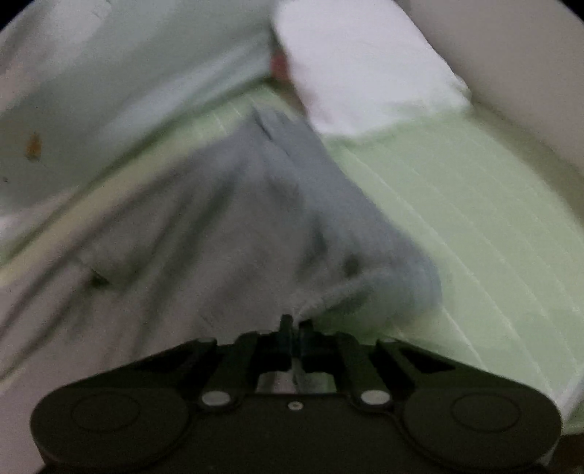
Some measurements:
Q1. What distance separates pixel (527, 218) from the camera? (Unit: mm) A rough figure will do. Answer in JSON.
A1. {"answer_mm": 189}

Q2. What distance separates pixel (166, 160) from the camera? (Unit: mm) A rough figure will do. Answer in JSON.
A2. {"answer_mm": 375}

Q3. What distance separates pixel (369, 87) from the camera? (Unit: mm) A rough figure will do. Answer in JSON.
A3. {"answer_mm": 260}

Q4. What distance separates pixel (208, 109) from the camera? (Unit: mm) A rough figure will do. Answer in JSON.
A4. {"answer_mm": 465}

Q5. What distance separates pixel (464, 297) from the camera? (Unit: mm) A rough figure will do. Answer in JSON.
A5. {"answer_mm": 167}

